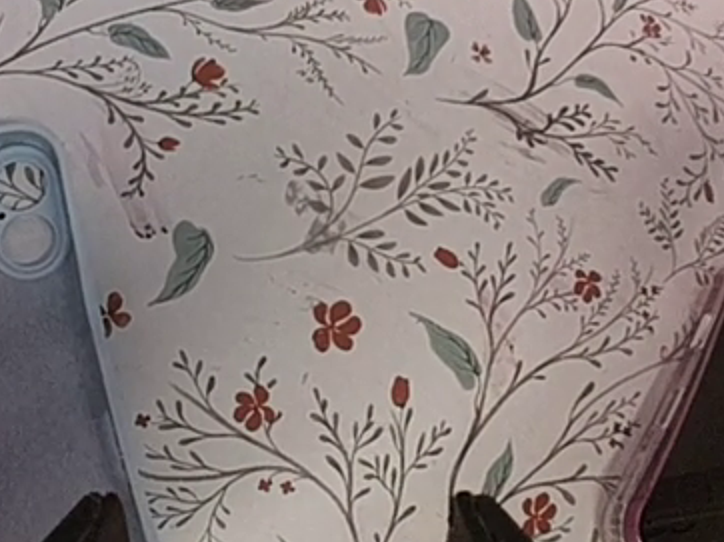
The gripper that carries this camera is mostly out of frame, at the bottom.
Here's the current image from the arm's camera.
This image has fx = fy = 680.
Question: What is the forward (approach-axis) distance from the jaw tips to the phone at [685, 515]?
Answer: ~6.1 centimetres

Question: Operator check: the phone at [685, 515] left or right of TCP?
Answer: Right

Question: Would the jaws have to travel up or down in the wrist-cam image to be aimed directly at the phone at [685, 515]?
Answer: Down

